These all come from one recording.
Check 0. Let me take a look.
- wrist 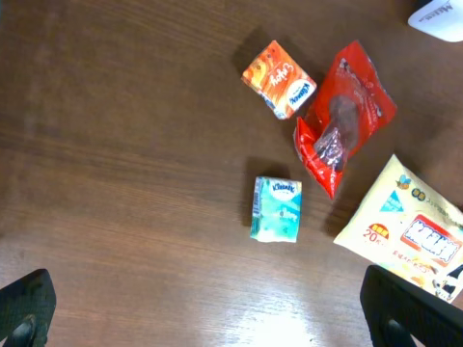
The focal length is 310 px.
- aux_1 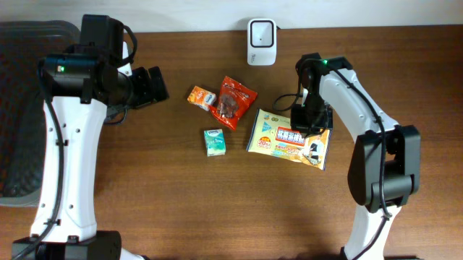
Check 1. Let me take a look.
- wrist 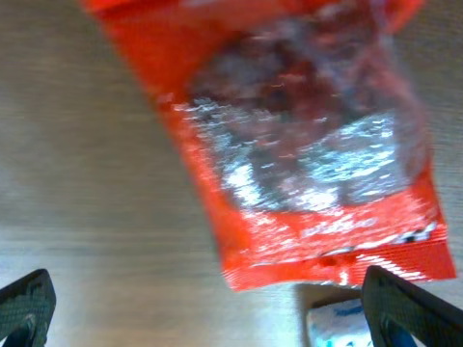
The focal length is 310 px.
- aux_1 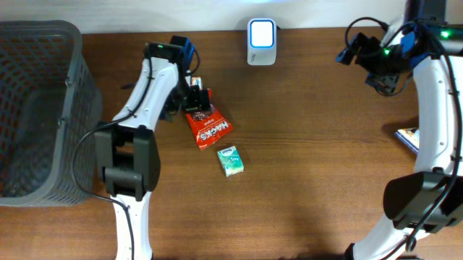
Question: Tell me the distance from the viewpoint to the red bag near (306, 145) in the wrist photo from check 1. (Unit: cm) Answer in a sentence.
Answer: It's 11 cm away.

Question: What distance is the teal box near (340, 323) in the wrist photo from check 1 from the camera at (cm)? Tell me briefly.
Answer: Depth: 19 cm.

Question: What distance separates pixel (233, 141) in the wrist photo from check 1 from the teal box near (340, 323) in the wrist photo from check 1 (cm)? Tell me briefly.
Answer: About 15 cm, straight-line.

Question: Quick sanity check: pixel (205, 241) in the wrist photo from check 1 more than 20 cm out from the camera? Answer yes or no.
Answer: no

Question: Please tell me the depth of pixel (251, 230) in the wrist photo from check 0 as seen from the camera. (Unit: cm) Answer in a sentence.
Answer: I'd say 40 cm.

